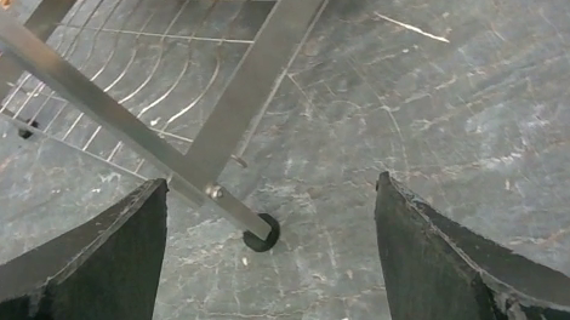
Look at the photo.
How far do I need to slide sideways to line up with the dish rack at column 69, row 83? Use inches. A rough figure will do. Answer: 3 in left.
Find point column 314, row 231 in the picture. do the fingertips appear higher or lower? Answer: Higher.
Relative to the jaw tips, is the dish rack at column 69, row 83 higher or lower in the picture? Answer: Higher.
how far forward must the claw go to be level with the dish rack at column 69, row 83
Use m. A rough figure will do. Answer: About 0.07 m.
